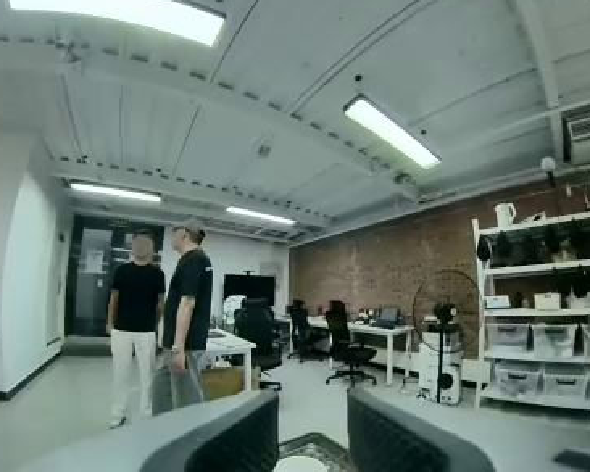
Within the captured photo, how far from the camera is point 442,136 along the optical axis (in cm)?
236.5

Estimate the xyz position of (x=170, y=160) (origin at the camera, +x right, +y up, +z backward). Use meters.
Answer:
(-1.649, 1.034, -3.049)

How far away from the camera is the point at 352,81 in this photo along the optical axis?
1860 millimetres

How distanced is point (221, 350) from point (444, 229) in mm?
3264

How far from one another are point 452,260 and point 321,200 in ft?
7.709

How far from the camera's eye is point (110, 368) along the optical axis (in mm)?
2899

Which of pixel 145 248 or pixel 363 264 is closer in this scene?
pixel 145 248

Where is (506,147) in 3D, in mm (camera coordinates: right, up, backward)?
(2470, 1142, -2275)

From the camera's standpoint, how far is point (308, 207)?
463.9cm

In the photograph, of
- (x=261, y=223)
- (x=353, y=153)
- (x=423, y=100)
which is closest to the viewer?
(x=423, y=100)

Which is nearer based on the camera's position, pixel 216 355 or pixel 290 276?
pixel 216 355

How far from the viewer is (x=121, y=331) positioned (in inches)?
66.91

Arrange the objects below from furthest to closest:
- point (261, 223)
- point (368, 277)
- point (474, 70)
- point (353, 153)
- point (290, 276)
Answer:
1. point (290, 276)
2. point (261, 223)
3. point (368, 277)
4. point (353, 153)
5. point (474, 70)

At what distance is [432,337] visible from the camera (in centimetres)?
247.7

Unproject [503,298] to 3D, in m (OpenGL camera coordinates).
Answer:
(2.260, -0.616, -2.053)

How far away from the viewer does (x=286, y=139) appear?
8.821 feet

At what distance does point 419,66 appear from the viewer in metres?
1.615

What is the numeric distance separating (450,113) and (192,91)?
2307 millimetres

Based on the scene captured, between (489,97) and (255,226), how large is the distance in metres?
4.691

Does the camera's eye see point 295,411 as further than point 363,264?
No

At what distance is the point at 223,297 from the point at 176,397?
4.002 metres

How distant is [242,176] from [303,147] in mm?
1129

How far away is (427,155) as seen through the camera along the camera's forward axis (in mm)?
2138
